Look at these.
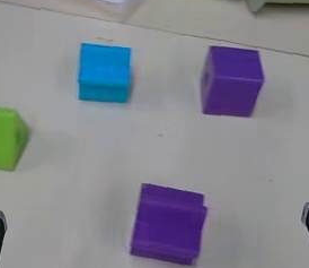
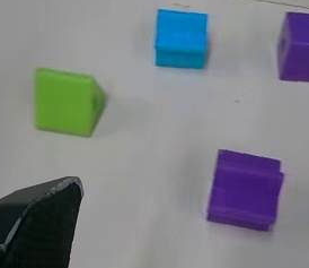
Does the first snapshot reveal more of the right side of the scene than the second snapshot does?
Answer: Yes
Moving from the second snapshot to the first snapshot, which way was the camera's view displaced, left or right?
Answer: Right
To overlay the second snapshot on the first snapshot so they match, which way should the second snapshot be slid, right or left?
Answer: Left
